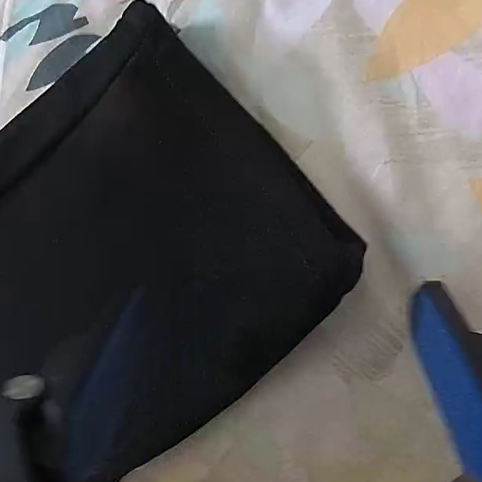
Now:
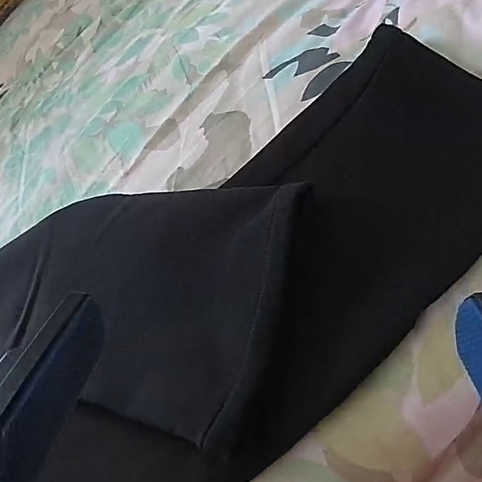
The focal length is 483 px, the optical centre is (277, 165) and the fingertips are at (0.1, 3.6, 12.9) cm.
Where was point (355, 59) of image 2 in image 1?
[102, 39]
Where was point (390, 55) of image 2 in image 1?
[140, 54]
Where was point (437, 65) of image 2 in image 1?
[199, 85]
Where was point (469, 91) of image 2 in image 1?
[241, 149]
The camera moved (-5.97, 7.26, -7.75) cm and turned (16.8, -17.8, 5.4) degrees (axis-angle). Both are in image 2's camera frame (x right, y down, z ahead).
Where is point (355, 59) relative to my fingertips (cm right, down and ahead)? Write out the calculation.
Same point in image 1: (102, 39)
Lens distortion: large, but it has little effect on this depth
Without the rotation = (102, 39) rotated by (-16.8, 17.8, -5.4) degrees = (259, 196)
Parallax in y = 196 - 59 = 137 px
Pixels from centre = 196 - 165 = 31 px
Depth = (focal length * move down - pixels from centre * move ahead) / parallax = (483 * 7.26 - 31 * (-7.75)) / 137 = (3506.58 - (-240.25)) / 137 = 3746.83 / 137 = 27.3 cm
Right of the camera: about 4.6 cm
Down from the camera: about -6.2 cm
Offset = (right, down, depth) - fingertips = (4.6, -6.2, 27.3) - (0.1, 3.6, 12.9) = (4.5, -9.8, 14.4) cm
Would closing now pinch that exact spot? no
